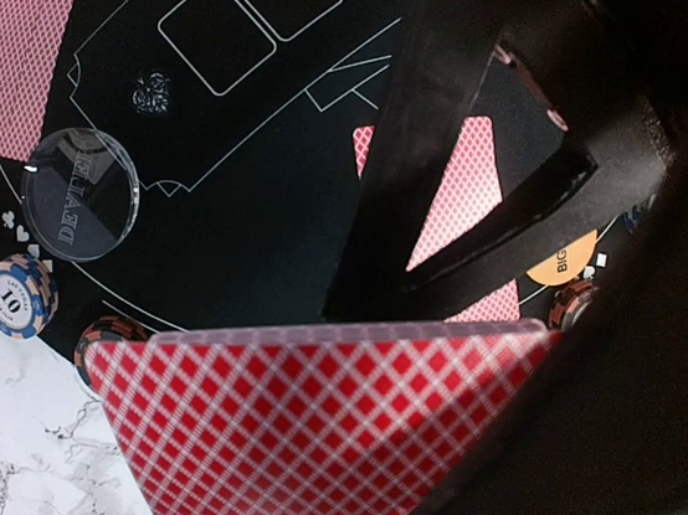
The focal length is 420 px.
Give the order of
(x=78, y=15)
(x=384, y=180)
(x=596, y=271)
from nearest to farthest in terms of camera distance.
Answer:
(x=384, y=180) → (x=78, y=15) → (x=596, y=271)

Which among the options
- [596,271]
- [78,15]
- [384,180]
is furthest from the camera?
[596,271]

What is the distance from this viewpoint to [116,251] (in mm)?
174

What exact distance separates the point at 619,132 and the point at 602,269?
0.543ft

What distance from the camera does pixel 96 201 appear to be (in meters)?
0.160

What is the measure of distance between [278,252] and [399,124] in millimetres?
128

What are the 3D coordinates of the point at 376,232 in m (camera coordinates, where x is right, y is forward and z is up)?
(0.006, 0.070, 0.004)

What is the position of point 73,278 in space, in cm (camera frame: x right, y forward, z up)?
(-13.1, 17.5, -0.9)

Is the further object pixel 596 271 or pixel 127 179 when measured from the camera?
pixel 596 271

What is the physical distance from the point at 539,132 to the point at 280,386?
0.182 metres

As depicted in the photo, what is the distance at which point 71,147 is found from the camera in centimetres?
15.1

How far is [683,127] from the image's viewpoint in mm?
60

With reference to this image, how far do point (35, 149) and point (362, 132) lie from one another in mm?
147

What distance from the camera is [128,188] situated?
16.0 centimetres

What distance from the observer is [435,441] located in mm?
47

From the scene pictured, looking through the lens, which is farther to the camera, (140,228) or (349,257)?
(140,228)

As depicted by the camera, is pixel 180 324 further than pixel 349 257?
Yes

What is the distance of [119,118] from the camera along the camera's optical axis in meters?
0.158

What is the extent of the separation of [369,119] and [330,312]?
116 millimetres

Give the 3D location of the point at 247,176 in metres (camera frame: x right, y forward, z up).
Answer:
(-0.041, 0.172, 0.034)

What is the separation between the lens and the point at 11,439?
0.200 meters

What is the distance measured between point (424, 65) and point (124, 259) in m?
0.166

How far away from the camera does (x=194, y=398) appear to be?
0.150 feet
